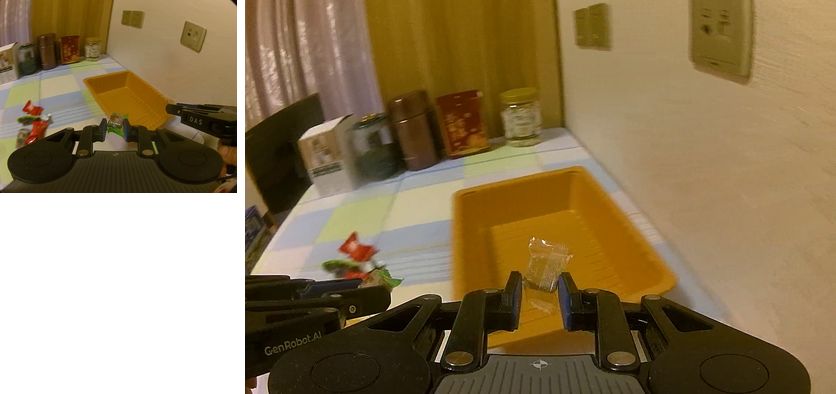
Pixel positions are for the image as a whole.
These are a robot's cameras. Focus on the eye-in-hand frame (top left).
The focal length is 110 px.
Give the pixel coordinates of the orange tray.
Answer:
(130, 95)

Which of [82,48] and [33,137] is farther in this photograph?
[82,48]

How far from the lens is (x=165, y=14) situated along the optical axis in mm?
317

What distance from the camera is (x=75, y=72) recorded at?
531 millimetres

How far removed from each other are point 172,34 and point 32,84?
2.083 feet

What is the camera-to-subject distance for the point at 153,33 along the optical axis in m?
0.406

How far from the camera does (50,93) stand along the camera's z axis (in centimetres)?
38.9

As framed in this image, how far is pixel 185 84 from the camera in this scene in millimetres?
342

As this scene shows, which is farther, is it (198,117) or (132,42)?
(132,42)

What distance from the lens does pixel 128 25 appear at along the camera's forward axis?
1.682 feet

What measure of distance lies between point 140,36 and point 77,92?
384 mm

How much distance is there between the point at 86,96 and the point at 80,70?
0.218 meters

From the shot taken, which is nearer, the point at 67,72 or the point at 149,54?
the point at 149,54

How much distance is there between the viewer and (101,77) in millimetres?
401

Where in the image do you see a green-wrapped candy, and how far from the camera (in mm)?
[116,121], 149 mm

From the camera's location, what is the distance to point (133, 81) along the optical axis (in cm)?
44.8

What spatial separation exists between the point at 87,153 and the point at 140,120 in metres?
0.303

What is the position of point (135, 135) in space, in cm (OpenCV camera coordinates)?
(1.8, 3.8, 9.7)

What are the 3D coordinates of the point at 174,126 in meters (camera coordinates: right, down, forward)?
(0.203, 0.114, 0.333)
